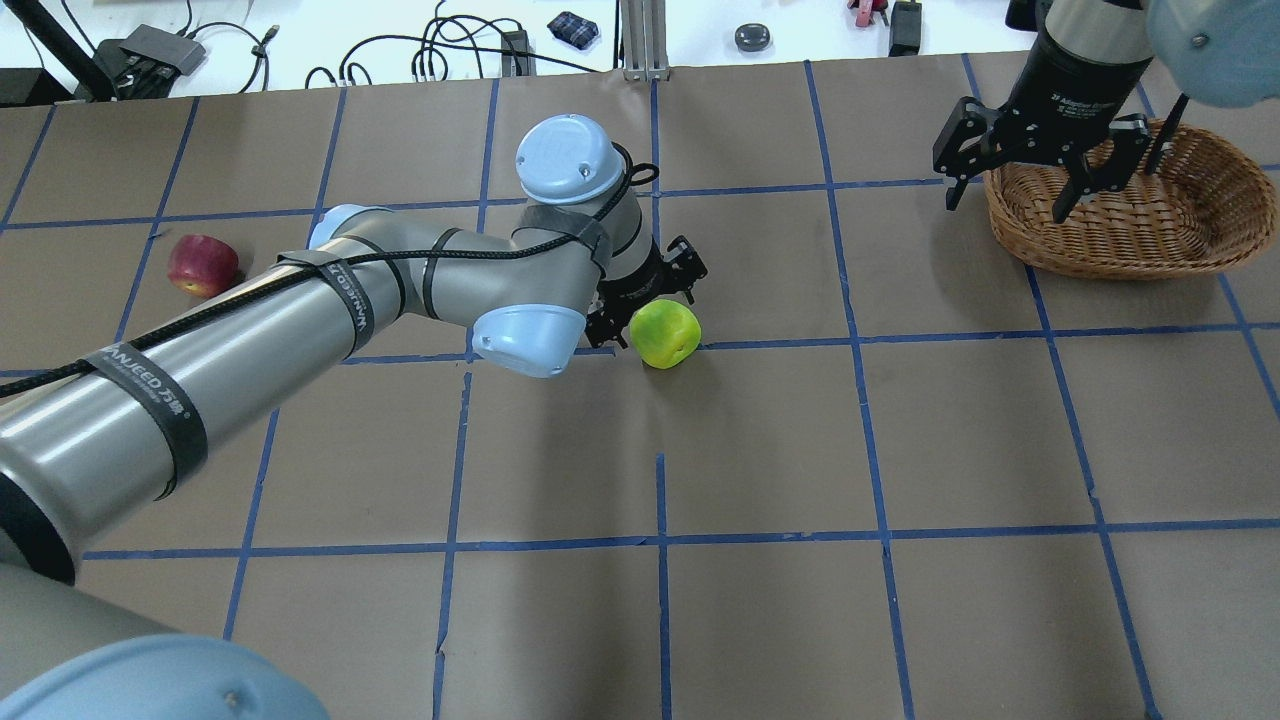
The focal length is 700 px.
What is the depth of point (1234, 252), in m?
0.815
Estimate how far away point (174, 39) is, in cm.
126.6
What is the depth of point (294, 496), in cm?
83.0
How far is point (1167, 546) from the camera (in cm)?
75.0
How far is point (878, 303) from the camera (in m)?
0.896
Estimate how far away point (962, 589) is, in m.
0.745
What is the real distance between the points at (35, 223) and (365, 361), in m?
0.593
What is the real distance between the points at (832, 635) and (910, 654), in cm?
7.9
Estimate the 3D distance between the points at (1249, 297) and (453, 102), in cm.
111.3
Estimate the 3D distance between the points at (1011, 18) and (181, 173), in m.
1.101
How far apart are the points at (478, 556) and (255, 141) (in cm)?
74.3
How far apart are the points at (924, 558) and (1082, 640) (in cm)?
16.8
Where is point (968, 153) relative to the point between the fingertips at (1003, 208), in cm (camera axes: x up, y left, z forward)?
4.0, 4.6, -3.2
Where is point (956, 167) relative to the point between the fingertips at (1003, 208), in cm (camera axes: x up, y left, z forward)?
2.7, 5.8, -3.5
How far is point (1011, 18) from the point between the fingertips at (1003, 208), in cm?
15.7
